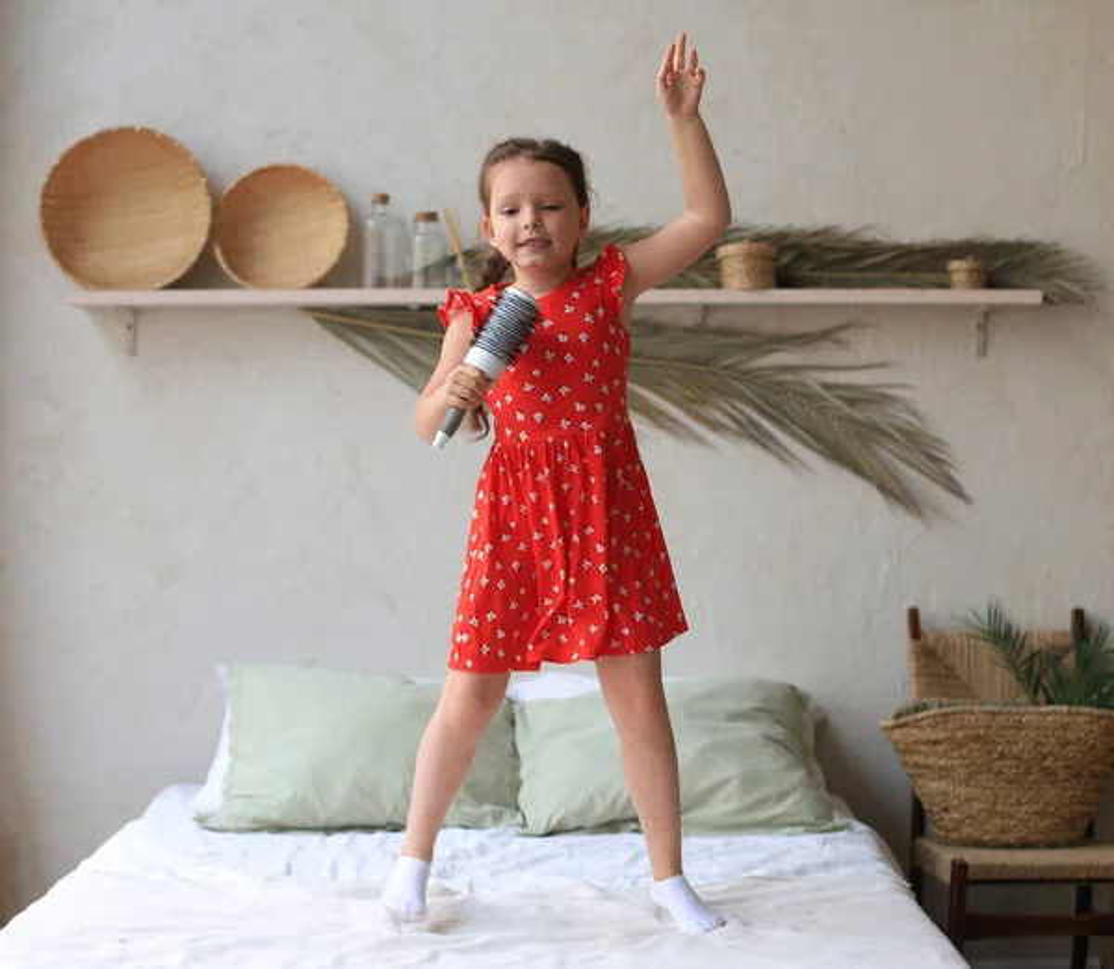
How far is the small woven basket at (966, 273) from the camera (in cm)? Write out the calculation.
Edge pixels: (948, 273), (986, 273)
Real size ≈ 8.4 cm
Size in pixels = 986 - 948 = 38 px
Focal length ≈ 1570 px
Depth = focal length × real size / size in pixels = 1570 × 8.4 / 38 = 347.1 cm
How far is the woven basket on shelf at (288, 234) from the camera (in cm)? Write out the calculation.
Edge pixels: (211, 227), (349, 227)
Real size ≈ 30.7 cm
Size in pixels = 349 - 211 = 138 px
Depth = focal length × real size / size in pixels = 1570 × 30.7 / 138 = 349.3 cm
